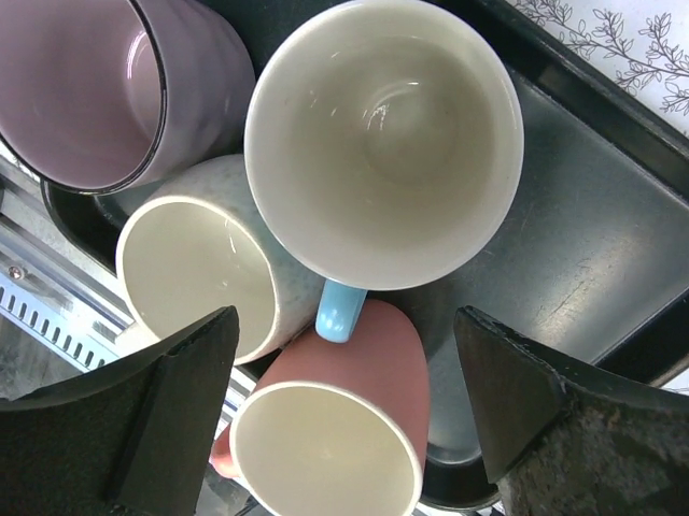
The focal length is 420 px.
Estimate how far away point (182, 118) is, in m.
0.161
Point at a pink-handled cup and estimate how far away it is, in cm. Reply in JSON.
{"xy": [326, 438], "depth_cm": 21.6}
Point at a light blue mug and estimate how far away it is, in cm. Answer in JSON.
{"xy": [383, 139], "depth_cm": 20.8}
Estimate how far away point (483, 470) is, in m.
0.270
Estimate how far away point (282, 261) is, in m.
0.167
